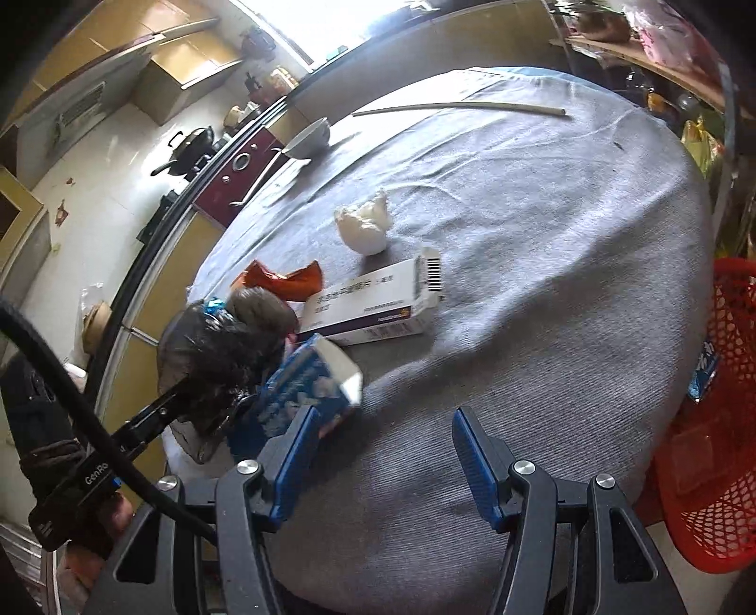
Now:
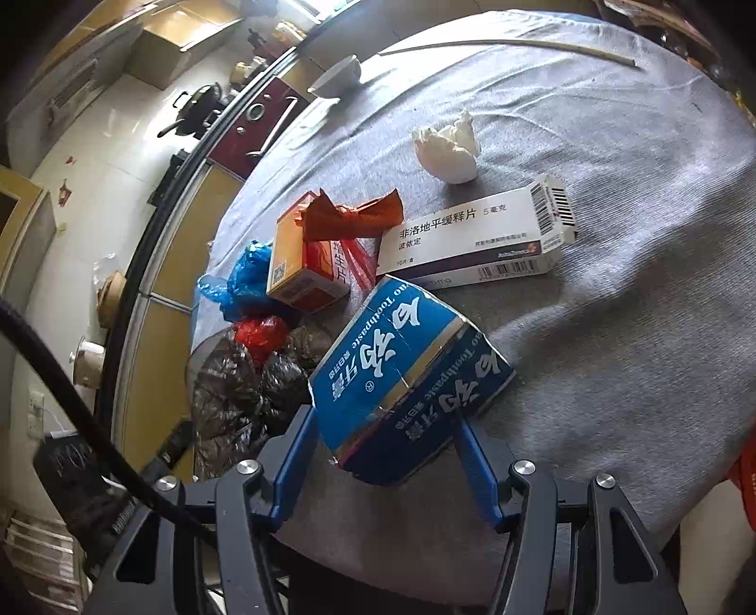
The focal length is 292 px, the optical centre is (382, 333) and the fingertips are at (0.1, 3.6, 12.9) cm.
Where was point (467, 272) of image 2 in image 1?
[357, 333]
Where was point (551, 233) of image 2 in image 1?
[419, 300]
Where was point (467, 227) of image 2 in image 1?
[362, 295]
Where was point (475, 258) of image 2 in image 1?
[363, 321]
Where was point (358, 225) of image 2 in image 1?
[287, 291]
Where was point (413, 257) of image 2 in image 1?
[322, 320]
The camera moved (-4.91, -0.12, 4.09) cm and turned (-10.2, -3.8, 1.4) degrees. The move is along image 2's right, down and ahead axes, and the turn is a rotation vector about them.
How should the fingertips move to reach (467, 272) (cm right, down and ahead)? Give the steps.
Same point in image 1: (357, 333)
Lens distortion: small
Without the rotation = (357, 333) rotated by (10.2, 3.8, -1.4) degrees = (376, 281)
Disparity in x = 376 - 467 = -91 px
Pixels from centre = 376 - 382 = -6 px
Depth = (focal length * move right - pixels from centre * move ahead) / disparity = (292 * (-4.91) - (-6) * 4.09) / (-91) = (-1433.72 - (-24.54)) / (-91) = -1409.18 / (-91) = 15.5 cm
Right of the camera ~ 4.7 cm
Down from the camera ~ -3.4 cm
Offset = (right, down, depth) - fingertips = (4.7, -3.4, 15.5) - (0.1, 3.6, 12.9) = (4.6, -7.0, 2.6) cm
Would closing now pinch that exact spot? no
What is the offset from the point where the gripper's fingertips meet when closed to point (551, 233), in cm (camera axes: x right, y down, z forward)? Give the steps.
Same point in image 1: (419, 300)
Lens distortion: too large to triangulate
Depth by eye ~ 11.6 cm
Right of the camera ~ 8.0 cm
Down from the camera ~ -4.7 cm
Offset = (right, down, depth) - fingertips = (8.0, -4.7, 11.6) - (0.1, 3.6, 12.9) = (7.9, -8.3, -1.3) cm
Would closing now pinch that exact spot? no
